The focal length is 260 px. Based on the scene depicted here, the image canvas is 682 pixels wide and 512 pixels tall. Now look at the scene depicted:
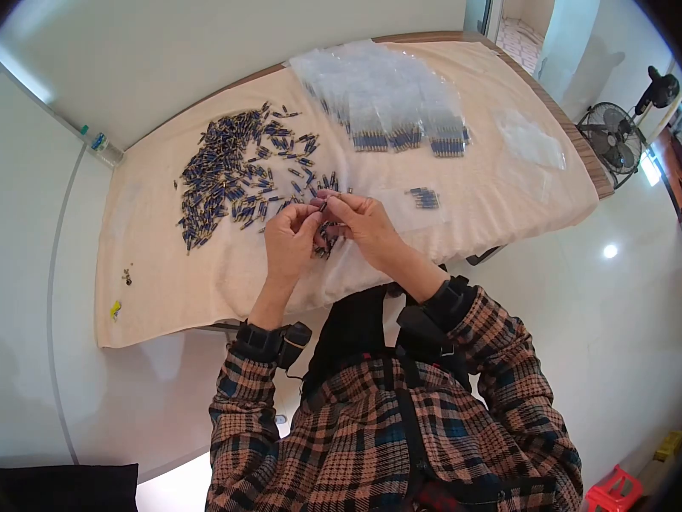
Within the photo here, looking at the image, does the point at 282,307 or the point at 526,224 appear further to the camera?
the point at 526,224

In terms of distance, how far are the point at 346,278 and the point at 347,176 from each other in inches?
7.08

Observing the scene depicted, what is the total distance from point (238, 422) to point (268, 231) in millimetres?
255

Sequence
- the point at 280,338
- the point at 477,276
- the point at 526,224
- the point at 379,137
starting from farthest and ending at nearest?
the point at 477,276
the point at 379,137
the point at 526,224
the point at 280,338

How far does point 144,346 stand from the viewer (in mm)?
655

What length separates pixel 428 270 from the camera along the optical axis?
0.313 m

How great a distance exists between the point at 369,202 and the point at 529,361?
0.983 feet

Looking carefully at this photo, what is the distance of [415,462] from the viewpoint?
0.532 ft

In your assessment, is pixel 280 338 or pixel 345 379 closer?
pixel 280 338

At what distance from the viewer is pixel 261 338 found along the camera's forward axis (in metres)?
0.320

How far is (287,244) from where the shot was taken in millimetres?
321

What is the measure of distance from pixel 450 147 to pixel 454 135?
0.104ft

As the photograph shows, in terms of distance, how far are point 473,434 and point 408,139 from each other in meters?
0.472

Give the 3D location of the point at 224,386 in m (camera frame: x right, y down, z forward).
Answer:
(-0.162, 0.184, 0.310)

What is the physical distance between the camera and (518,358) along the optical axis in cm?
25.5

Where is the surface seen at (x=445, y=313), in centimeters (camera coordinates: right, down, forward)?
(13.4, 7.3, 31.1)

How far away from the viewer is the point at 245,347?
1.026ft

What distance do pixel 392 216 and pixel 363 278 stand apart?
0.111 m

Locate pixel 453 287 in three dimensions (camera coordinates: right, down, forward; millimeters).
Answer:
(143, 40, 309)

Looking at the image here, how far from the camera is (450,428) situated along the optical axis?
0.217 m

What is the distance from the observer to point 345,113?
1.554 ft

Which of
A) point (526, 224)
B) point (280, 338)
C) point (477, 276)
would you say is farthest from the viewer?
point (477, 276)
